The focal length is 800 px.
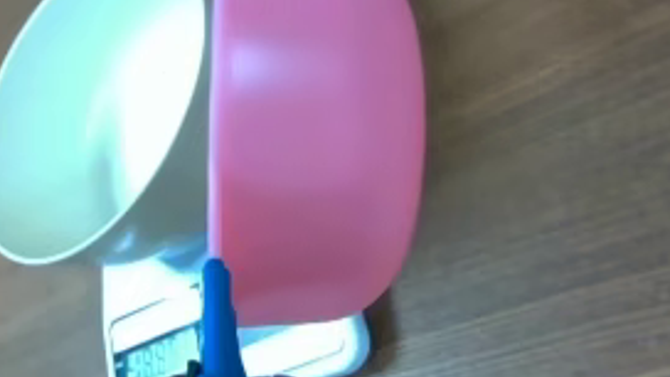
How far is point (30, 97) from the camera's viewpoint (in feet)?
1.39

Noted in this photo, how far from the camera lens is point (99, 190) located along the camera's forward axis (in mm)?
432

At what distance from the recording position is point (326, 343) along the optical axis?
1.150ft

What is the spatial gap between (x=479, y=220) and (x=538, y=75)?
6.7cm

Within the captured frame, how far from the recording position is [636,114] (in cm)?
32.1

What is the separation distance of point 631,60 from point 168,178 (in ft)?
0.62

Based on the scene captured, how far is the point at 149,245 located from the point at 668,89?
221mm

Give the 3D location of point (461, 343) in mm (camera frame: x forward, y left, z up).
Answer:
(334, -49, -61)

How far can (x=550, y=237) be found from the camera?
326 mm

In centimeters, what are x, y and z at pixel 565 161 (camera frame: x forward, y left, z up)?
(33.2, -9.0, 1.2)

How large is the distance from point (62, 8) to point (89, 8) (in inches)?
0.59

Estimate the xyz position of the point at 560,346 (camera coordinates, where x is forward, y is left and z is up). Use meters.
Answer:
(0.312, -0.081, -0.057)

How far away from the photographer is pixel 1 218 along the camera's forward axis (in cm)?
38.4

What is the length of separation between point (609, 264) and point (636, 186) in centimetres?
3.1

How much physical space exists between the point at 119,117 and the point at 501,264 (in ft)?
0.74

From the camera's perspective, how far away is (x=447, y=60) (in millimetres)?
379

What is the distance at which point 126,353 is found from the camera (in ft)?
1.36

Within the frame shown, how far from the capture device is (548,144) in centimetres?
33.8
